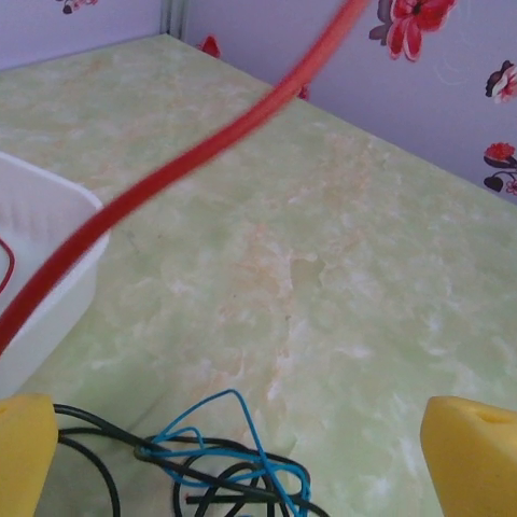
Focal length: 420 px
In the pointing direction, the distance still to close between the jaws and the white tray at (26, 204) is 20.1 centimetres.
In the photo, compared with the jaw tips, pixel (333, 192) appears higher.
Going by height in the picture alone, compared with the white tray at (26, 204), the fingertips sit lower.
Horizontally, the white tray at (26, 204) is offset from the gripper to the left.
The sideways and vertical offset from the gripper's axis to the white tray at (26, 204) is 14.9 centimetres to the left and 3.7 centimetres down.
